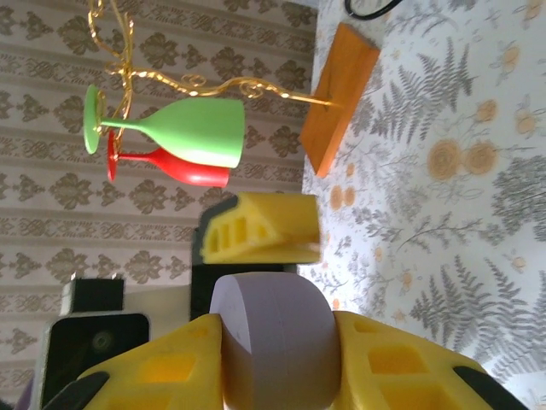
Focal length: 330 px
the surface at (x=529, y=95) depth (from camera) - 25 cm
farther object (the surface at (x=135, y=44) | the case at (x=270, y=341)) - The surface at (x=135, y=44)
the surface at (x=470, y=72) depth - 30 cm
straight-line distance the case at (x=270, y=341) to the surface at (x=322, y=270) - 50 cm
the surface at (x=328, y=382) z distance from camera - 8 cm
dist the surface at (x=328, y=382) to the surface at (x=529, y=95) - 27 cm
